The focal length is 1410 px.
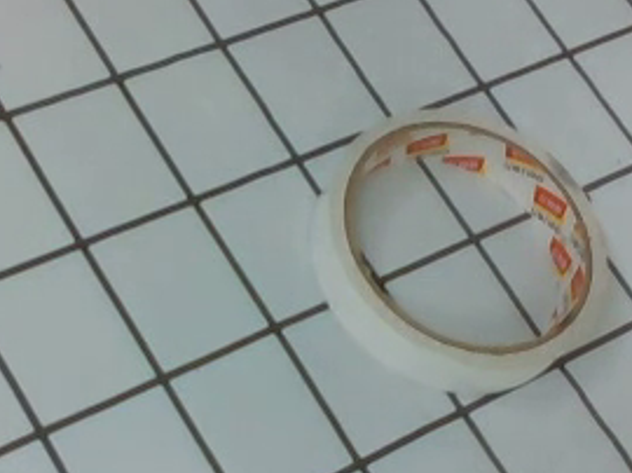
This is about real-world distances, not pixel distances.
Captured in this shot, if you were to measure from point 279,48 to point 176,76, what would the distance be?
1.48 inches

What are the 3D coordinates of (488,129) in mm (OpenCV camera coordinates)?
(53, -32, 445)

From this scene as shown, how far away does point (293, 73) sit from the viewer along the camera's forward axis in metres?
0.451

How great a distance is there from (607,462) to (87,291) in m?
0.160

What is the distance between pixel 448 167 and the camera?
0.453m

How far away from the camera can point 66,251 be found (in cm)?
39.3

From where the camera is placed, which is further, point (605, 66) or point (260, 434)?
point (605, 66)

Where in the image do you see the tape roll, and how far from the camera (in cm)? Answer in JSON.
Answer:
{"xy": [464, 251], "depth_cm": 43.9}

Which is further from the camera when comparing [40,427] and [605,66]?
[605,66]

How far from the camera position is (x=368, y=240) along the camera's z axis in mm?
429

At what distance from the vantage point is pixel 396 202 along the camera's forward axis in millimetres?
440

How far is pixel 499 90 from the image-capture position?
0.476 m

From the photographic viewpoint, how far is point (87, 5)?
43.7 centimetres

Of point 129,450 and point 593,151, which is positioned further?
point 593,151

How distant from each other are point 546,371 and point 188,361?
0.365ft

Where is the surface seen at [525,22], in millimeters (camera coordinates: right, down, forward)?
(70, -72, 495)

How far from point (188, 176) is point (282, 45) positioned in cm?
6.2

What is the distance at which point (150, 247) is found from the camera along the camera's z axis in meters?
0.403
